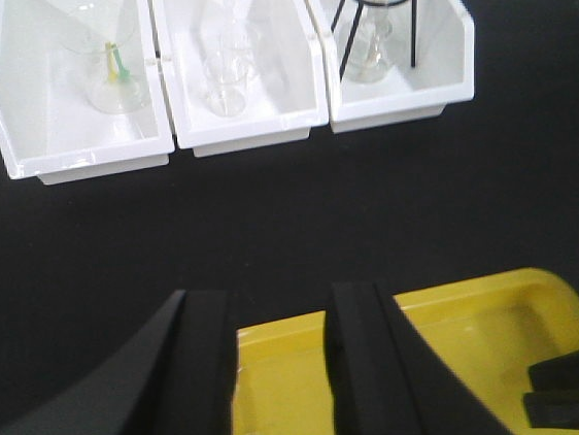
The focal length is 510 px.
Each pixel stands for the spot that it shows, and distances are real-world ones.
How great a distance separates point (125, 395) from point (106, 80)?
570mm

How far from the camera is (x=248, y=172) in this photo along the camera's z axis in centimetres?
55.2

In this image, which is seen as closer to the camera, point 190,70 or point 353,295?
point 353,295

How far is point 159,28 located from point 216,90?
0.375 feet

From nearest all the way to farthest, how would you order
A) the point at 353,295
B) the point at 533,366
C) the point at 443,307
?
1. the point at 353,295
2. the point at 533,366
3. the point at 443,307

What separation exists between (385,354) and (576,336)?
425 mm

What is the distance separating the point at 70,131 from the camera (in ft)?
1.848

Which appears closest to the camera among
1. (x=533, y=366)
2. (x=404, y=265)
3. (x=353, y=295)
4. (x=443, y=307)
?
(x=353, y=295)

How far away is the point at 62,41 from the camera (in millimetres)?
583

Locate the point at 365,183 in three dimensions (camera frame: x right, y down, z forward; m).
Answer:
(0.082, -0.036, 0.549)

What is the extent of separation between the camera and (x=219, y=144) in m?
0.548

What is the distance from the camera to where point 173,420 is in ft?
0.257

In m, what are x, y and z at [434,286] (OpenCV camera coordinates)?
(0.138, 0.065, 0.492)

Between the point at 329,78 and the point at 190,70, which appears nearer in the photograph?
the point at 329,78

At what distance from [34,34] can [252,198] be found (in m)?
0.311

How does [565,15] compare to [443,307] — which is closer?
[443,307]

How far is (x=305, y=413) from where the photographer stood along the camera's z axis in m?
0.437

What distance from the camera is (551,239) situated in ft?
1.710

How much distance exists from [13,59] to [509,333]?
1.794 feet

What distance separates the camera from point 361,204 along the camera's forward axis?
53.6 centimetres

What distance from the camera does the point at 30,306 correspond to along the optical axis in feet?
1.566

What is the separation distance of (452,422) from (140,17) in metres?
0.516

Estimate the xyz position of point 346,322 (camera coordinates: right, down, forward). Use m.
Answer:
(0.012, 0.021, 0.104)
